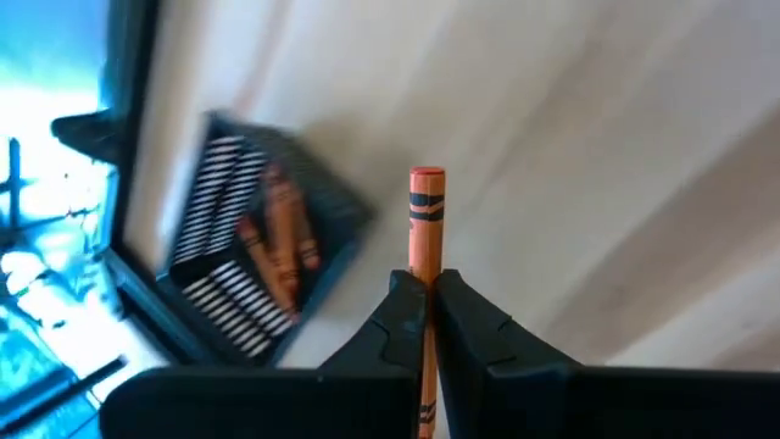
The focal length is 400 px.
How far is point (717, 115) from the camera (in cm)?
15.7
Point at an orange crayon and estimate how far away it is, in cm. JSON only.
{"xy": [283, 239], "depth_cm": 28.2}
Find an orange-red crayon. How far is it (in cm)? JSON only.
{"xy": [248, 231], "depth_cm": 30.0}
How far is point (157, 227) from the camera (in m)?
0.37
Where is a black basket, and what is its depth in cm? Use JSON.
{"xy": [212, 285], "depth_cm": 30.4}
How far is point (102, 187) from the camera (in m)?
0.35
